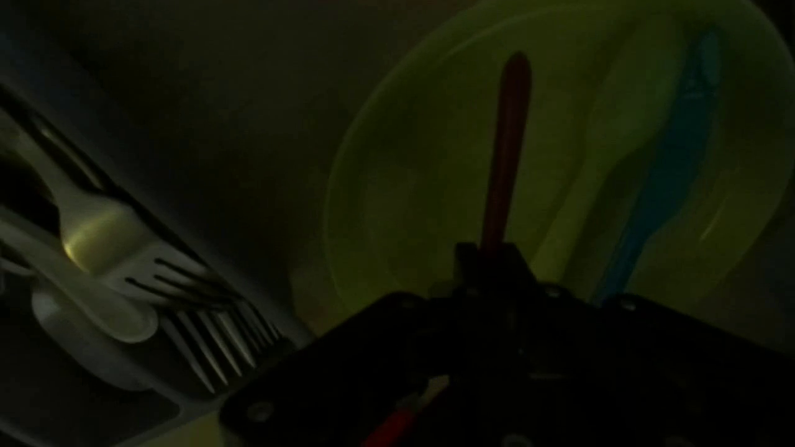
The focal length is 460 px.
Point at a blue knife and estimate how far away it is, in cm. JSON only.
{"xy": [677, 158], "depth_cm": 17.7}
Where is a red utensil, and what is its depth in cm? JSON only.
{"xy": [506, 143], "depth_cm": 14.2}
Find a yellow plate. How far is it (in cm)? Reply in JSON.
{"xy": [385, 205], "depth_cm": 18.5}
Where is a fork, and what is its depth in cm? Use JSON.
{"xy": [118, 242], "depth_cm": 13.3}
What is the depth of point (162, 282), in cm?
14.4
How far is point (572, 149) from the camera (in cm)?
17.7
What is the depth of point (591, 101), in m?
0.17
